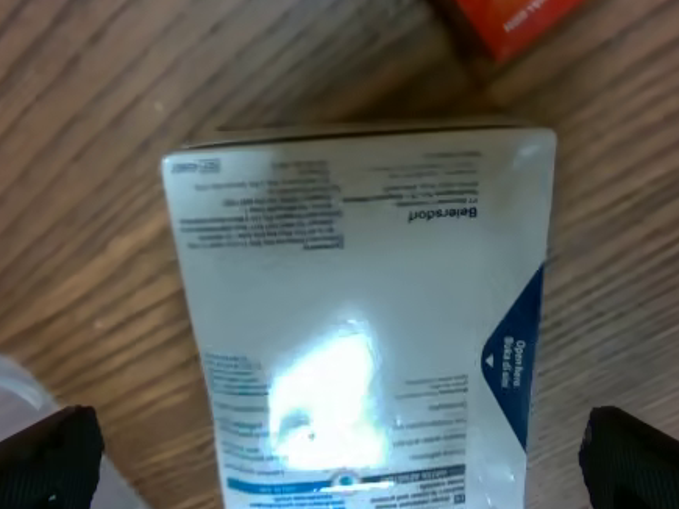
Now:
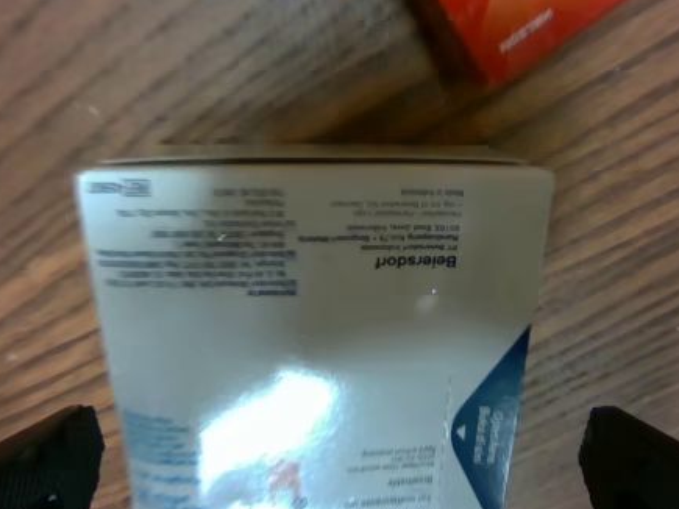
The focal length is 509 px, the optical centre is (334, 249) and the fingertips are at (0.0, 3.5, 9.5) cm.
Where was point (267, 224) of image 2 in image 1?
[317, 189]
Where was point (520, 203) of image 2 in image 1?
[526, 158]
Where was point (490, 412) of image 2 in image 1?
[514, 342]
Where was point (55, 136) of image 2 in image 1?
[127, 131]
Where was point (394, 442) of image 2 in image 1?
[431, 373]
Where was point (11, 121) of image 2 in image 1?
[91, 120]
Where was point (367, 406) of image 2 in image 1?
[407, 342]
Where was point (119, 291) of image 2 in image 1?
[199, 252]
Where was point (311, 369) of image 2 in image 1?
[358, 312]
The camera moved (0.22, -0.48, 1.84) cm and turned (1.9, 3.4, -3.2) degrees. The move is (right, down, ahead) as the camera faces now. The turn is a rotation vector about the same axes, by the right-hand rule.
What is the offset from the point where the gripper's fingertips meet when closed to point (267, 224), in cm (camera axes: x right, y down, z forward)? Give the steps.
Same point in image 1: (317, 189)
Lens distortion: small
Corrected for the turn = (317, 189) rotated by (-1.9, -3.4, 3.2) degrees = (290, 204)
Disparity in x = 290 − 267 = 23 px
Pixels from centre = 290 − 334 = -44 px
Depth = (focal length × move right − pixels from centre × move ahead) / disparity = (509 × 0.22 − (-44) × 1.84) / 23 = (111.98 − (-80.96)) / 23 = 192.94 / 23 = 8.4 cm
Right of the camera = (x − centre x) × depth / focal length = (267 − 334) × 8.4 / 509 = -1.1 cm
Down from the camera = (y − centre y) × depth / focal length = (224 − 249) × 8.4 / 509 = -0.4 cm
From the fingertips = (right, down, depth) − fingertips = (-1.1, -0.4, 8.4) − (0.0, 3.5, 9.5) = (-1.1, -3.9, -1.1) cm
Between the fingers? no
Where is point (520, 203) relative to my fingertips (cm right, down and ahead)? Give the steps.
Same point in image 1: (526, 158)
Lens distortion: small
Corrected for the turn = (526, 158) rotated by (-1.9, -3.4, 3.2) degrees = (496, 187)
Disparity in x = 496 − 520 = -24 px
Pixels from centre = 496 − 334 = 162 px
Depth = (focal length × move right − pixels from centre × move ahead) / disparity = (509 × 0.22 − 162 × 1.84) / (-24) = (111.98 − 298.08) / (-24) = -186.1 / (-24) = 7.8 cm
Right of the camera = (x − centre x) × depth / focal length = (520 − 334) × 7.8 / 509 = 2.9 cm
Down from the camera = (y − centre y) × depth / focal length = (203 − 249) × 7.8 / 509 = -0.7 cm
From the fingertips = (right, down, depth) − fingertips = (2.9, -0.7, 7.8) − (0.0, 3.5, 9.5) = (2.9, -4.2, -1.7) cm
Between the fingers? no
